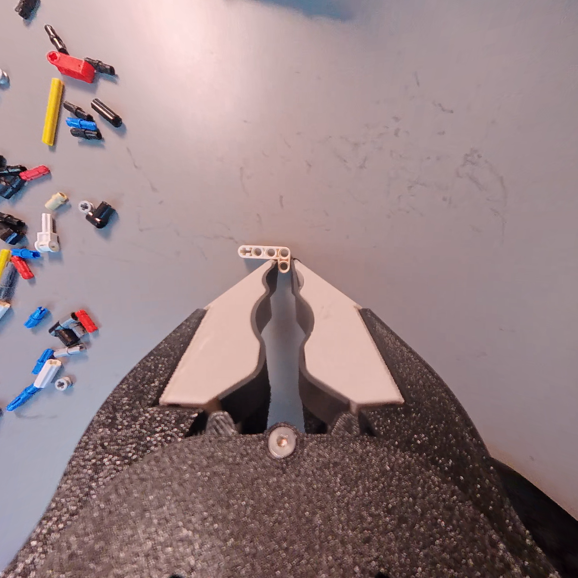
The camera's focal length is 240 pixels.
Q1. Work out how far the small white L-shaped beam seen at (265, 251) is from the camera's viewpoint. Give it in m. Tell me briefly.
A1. Looks like 0.146 m.

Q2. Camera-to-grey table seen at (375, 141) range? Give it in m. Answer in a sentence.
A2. I'd estimate 0.154 m.

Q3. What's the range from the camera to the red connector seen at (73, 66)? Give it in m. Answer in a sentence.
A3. It's roughly 0.143 m from the lens.

